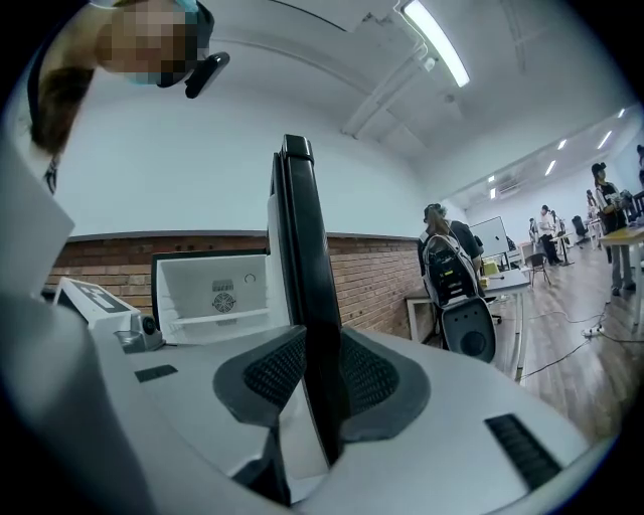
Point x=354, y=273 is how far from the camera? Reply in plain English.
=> In this image, the depth of point x=354, y=273 is roughly 1261 millimeters.
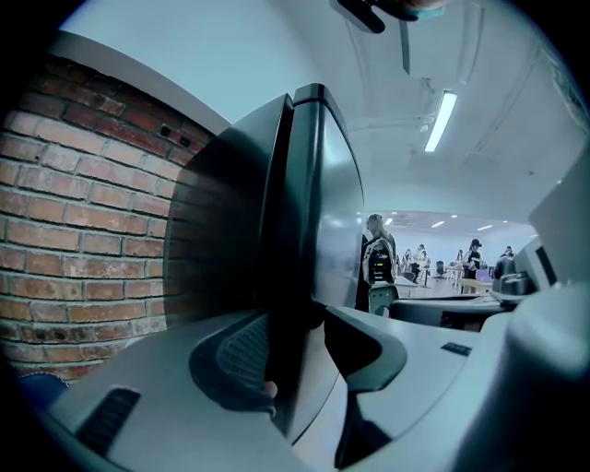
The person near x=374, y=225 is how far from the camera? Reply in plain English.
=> In this image, the depth of the person near x=374, y=225 is roughly 1410 millimeters.
